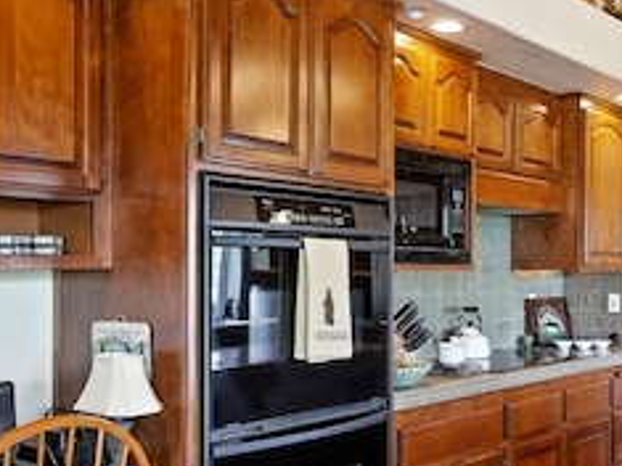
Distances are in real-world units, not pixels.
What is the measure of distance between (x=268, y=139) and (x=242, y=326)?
548 millimetres

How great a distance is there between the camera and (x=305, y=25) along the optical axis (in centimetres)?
260

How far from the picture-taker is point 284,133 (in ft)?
8.36

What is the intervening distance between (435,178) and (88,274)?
1420 mm

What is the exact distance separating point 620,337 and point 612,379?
0.61 m

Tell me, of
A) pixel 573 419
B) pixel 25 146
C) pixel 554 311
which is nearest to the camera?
pixel 25 146

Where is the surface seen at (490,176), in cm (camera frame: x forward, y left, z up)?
(371, -83, 26)

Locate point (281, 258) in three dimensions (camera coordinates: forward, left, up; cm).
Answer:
(252, 7, -8)

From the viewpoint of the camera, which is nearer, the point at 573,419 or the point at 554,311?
the point at 573,419

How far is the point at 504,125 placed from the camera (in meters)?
3.78

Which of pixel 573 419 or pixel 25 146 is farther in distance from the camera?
pixel 573 419

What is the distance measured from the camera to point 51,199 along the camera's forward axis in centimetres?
254

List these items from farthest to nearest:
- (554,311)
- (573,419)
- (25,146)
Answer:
(554,311)
(573,419)
(25,146)

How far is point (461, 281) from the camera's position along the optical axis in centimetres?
406

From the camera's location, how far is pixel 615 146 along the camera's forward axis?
4.36m

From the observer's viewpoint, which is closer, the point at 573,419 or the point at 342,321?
the point at 342,321

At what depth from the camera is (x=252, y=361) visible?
96.1 inches

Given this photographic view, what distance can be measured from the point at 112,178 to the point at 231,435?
80 centimetres

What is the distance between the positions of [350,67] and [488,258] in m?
1.82

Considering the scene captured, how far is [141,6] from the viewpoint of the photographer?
245 centimetres

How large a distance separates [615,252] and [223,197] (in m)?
2.69

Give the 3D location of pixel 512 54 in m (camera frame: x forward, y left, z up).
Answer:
(3.51, -0.87, 0.77)

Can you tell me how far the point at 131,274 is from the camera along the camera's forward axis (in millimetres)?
2463
